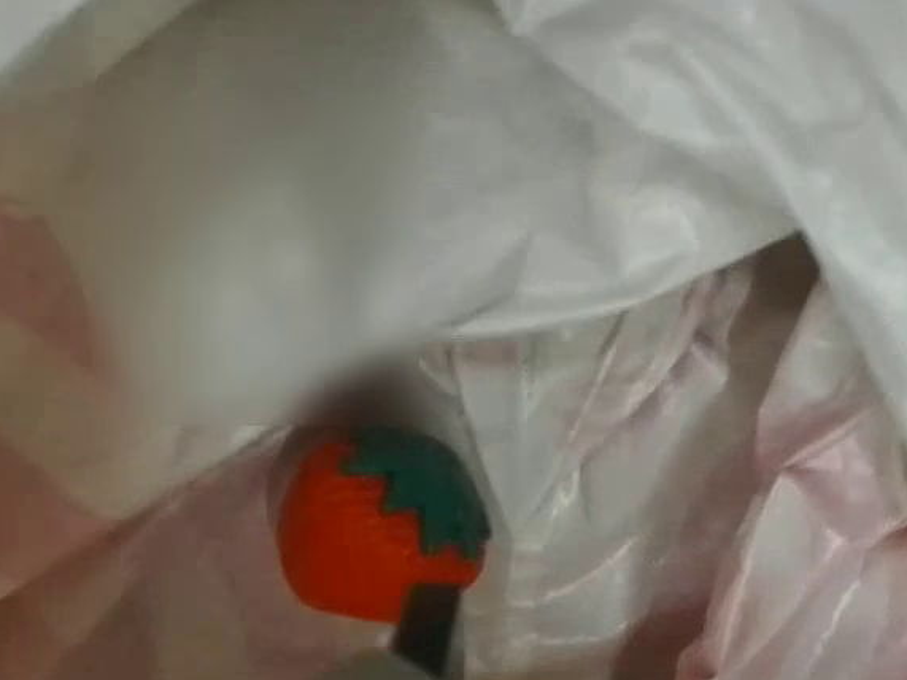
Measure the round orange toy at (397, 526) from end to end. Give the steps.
Physical size ≈ 4.4 cm
Edges: (284, 504), (485, 544)
Apparent size = sqrt((485 - 284)^2 + (544 - 504)^2) = 205 px
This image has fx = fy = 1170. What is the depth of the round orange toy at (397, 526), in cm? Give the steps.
Depth = focal length * physical size / apparent size = 1170 * 4.4 / 205 = 25.1 cm
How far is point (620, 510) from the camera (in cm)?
28.8
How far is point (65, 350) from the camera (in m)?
0.25
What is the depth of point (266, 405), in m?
0.26
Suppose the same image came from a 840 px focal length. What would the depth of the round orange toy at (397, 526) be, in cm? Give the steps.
Depth = focal length * physical size / apparent size = 840 * 4.4 / 205 = 18.0 cm
